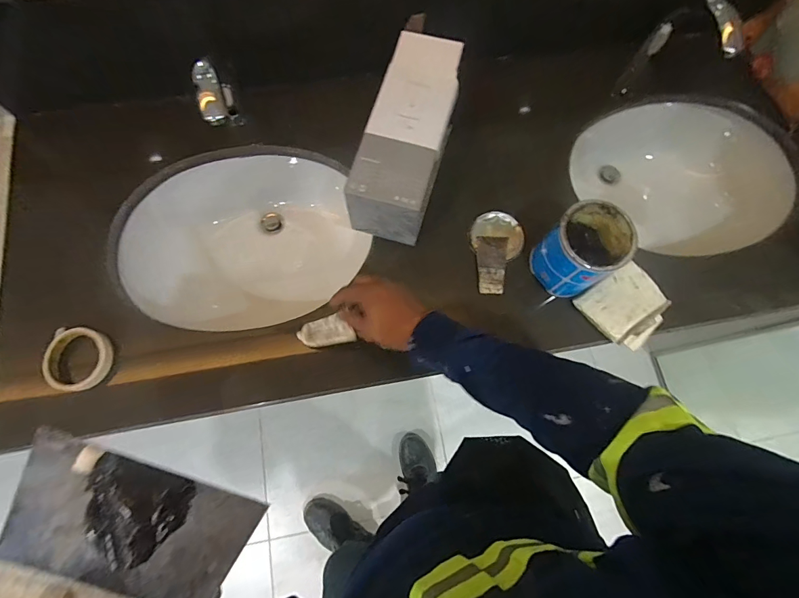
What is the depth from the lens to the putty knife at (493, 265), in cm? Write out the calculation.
Edges: (491, 236), (490, 294)
True size across the line of sight ≈ 9.8 cm
Apparent size = √((491 − 490)² + (294 − 236)²) = 58 px
Focal length ≈ 390 px
Distance = focal length × true size ÷ apparent size = 390 × 9.8 ÷ 58 = 65.9 cm
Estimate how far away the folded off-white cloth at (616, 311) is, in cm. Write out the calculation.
Edges: (588, 290), (644, 345)
True size across the line of sight ≈ 12.7 cm
Apparent size = √((644 − 588)² + (345 − 290)²) = 78 px
Distance = focal length × true size ÷ apparent size = 390 × 12.7 ÷ 78 = 63.5 cm
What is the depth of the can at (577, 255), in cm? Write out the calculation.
Edges: (537, 280), (627, 216)
True size across the line of sight ≈ 17.0 cm
Apparent size = √((627 − 537)² + (280 − 216)²) = 110 px
Distance = focal length × true size ÷ apparent size = 390 × 17.0 ÷ 110 = 60.3 cm
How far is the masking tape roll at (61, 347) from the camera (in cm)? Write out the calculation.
Edges: (41, 360), (114, 360)
True size across the line of sight ≈ 11.1 cm
Apparent size = 114 − 41 = 73 px
Distance = focal length × true size ÷ apparent size = 390 × 11.1 ÷ 73 = 59.3 cm
